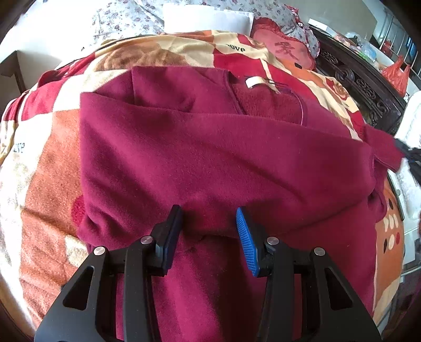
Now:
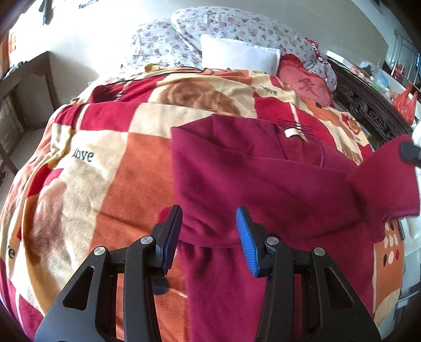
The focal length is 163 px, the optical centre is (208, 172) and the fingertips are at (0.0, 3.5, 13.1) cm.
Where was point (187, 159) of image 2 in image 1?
[94, 129]
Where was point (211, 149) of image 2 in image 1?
[123, 110]
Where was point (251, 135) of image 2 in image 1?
[189, 86]
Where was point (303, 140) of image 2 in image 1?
[273, 92]
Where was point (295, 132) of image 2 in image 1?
[262, 81]
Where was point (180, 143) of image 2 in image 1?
[85, 110]
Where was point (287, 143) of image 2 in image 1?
[247, 94]
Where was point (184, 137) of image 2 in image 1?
[89, 102]
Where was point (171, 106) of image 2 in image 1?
[100, 72]
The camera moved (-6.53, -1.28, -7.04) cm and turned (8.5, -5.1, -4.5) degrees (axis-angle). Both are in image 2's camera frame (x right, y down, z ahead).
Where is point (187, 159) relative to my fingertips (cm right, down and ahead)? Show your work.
Match in image 1: (94, 129)
Lens distortion: too large to triangulate
Estimated depth ~ 20.7 cm
Right of the camera = (x - centre x) * depth / focal length = (187 - 208) * 20.7 / 163 = -2.7 cm
Down from the camera = (y - centre y) * depth / focal length = (159 - 172) * 20.7 / 163 = -1.7 cm
From the fingertips = (right, down, depth) - fingertips = (-2.7, -1.7, 20.7) - (0.0, 3.5, 13.1) = (-2.7, -5.2, 7.6) cm
Between the fingers? no
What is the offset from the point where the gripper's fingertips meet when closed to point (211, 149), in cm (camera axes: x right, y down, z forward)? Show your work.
Match in image 1: (123, 110)
Lens distortion: too large to triangulate
Estimated depth ~ 21.3 cm
Right of the camera = (x - centre x) * depth / focal length = (211 - 208) * 21.3 / 163 = 0.4 cm
Down from the camera = (y - centre y) * depth / focal length = (149 - 172) * 21.3 / 163 = -3.0 cm
From the fingertips = (right, down, depth) - fingertips = (0.4, -3.0, 21.3) - (0.0, 3.5, 13.1) = (0.4, -6.5, 8.2) cm
Between the fingers? no
